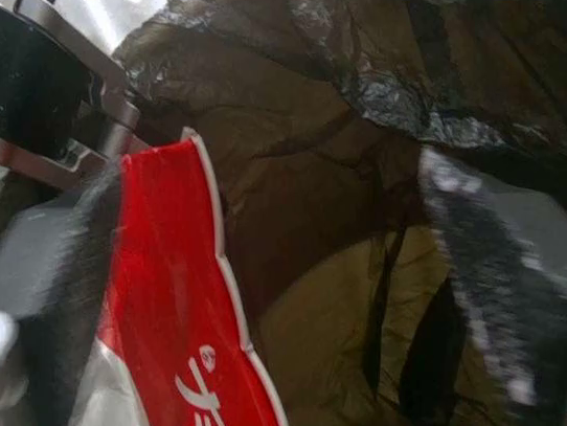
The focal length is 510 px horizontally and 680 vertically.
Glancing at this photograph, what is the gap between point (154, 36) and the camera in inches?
7.72

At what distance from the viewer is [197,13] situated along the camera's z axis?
7.74 inches

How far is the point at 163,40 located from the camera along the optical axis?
19.7cm

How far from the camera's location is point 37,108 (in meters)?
0.157

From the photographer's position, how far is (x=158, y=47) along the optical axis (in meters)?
0.197

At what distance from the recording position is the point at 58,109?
0.163 m

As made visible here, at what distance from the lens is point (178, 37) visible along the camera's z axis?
0.198 m

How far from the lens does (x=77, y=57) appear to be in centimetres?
16.5

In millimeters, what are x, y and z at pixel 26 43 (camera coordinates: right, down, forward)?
(-79, -39, 148)

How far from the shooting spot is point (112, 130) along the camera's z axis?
187 mm
